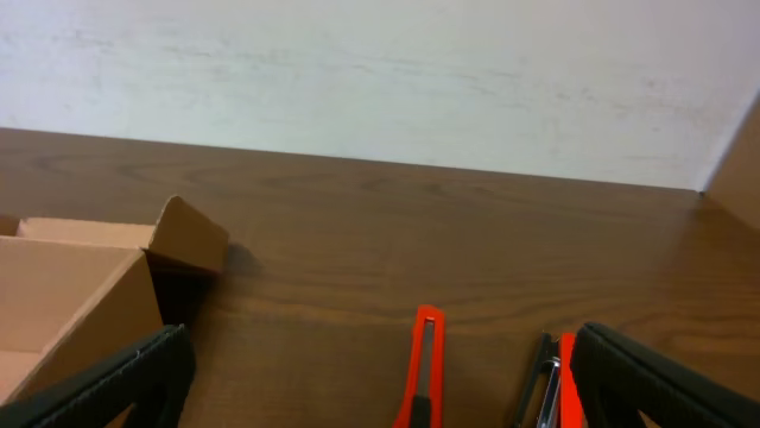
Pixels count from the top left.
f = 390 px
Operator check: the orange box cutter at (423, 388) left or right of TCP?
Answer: right
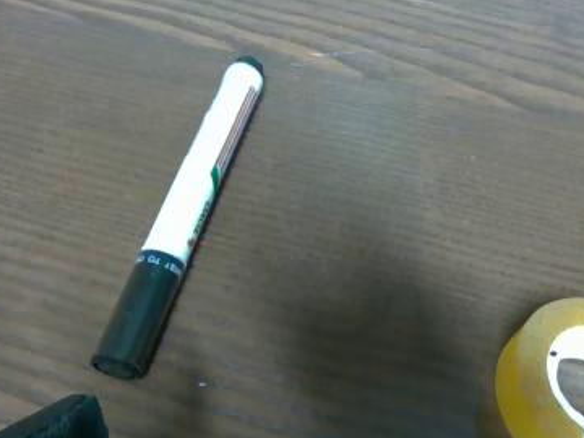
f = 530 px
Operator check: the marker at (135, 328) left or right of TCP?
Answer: left
